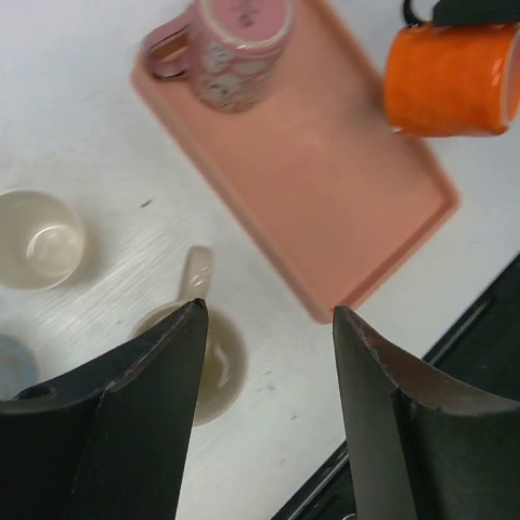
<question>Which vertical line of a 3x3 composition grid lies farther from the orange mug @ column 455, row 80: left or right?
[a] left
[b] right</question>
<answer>a</answer>
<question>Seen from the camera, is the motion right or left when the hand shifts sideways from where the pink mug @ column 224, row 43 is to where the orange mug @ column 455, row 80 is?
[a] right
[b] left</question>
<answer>a</answer>
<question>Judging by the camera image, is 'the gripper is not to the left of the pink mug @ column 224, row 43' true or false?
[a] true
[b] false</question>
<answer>a</answer>
